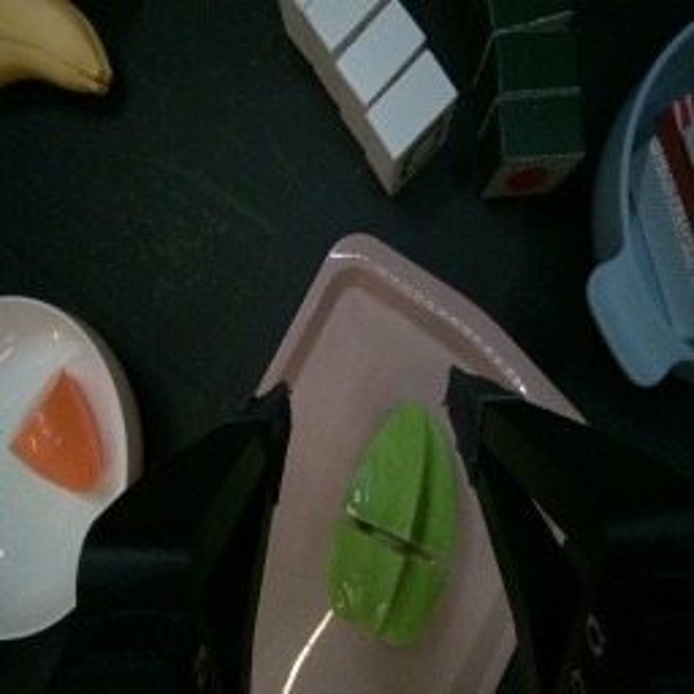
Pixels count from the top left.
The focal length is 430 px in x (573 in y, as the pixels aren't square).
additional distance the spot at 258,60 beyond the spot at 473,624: 0.043 m
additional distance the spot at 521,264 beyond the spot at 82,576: 0.181 m
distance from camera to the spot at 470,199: 0.257 m
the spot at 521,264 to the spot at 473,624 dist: 0.157 m
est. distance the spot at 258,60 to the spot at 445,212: 0.144 m
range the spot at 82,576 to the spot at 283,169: 0.231 m
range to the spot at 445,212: 0.258 m
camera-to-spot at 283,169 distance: 0.271 m
